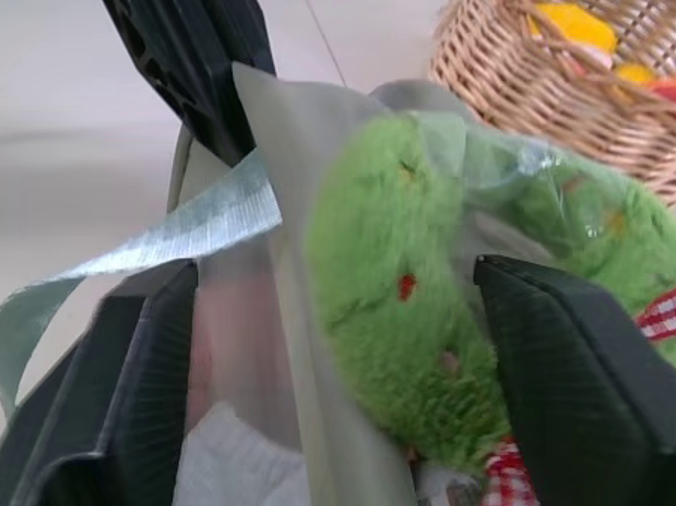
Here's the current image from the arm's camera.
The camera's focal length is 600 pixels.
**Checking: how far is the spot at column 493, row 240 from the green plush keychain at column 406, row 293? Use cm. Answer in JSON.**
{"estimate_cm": 3.0}

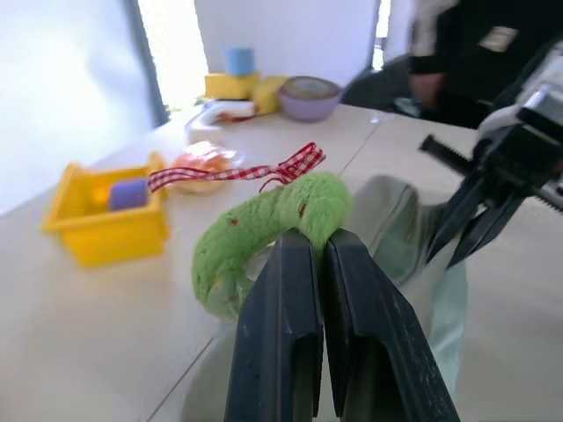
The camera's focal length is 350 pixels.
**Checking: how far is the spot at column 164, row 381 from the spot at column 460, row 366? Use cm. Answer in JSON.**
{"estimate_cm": 25.2}

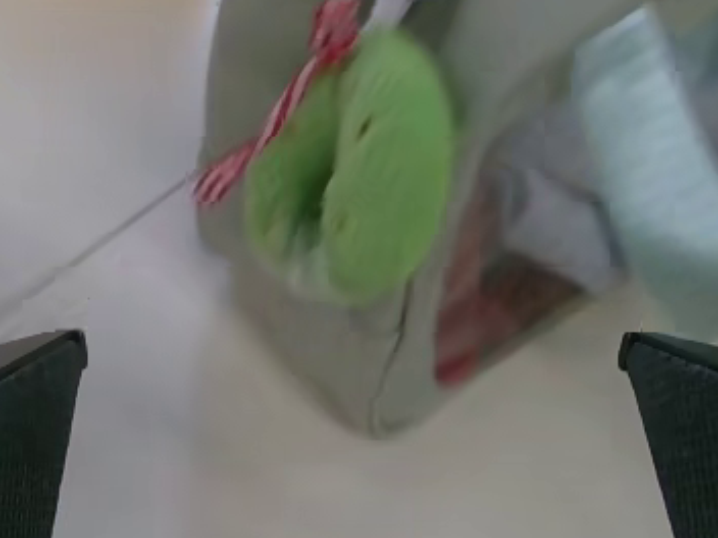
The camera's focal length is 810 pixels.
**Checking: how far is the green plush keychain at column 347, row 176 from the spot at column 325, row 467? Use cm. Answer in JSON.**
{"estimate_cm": 12.2}

